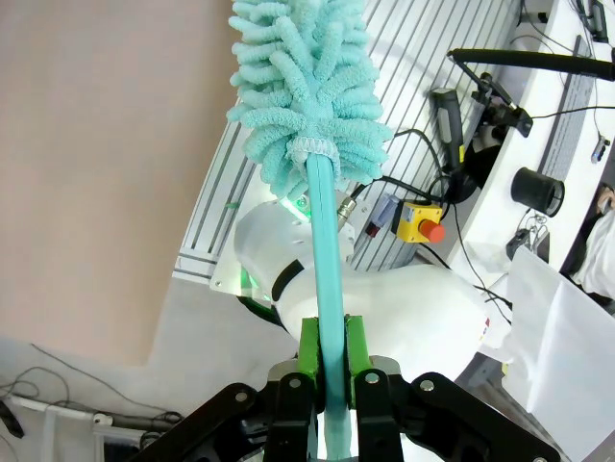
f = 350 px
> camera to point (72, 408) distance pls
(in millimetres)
In camera coordinates, point (72, 408) has a depth of 1360 mm.
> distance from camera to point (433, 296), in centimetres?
The depth of point (433, 296) is 28.0 cm.
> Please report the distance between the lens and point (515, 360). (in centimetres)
Looking through the camera, point (515, 360) is about 67.5 cm away.
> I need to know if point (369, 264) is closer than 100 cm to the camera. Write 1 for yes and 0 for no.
1
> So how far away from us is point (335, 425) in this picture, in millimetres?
Looking through the camera, point (335, 425) is about 122 mm away.
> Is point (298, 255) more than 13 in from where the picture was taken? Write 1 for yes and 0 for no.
1
